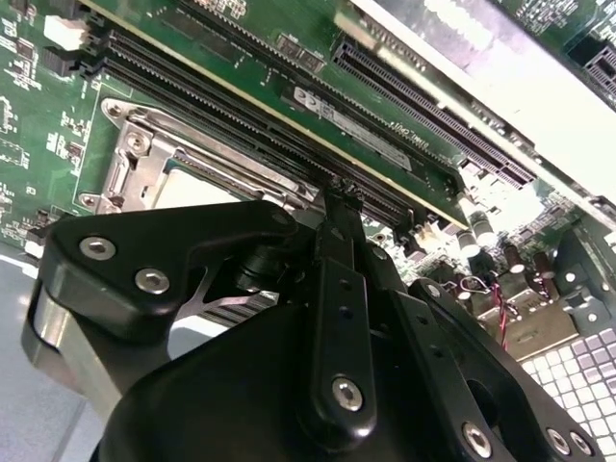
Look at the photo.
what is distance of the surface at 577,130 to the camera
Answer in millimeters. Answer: Roughly 65 mm.
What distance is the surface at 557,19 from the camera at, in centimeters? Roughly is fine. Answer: 11 cm, roughly.
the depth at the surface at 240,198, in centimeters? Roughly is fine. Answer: It's about 16 cm away.
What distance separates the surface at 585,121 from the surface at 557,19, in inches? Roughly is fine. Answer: Around 3 in, point to point.
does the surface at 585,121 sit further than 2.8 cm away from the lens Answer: Yes
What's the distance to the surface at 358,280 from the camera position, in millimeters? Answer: It's roughly 97 mm from the lens.
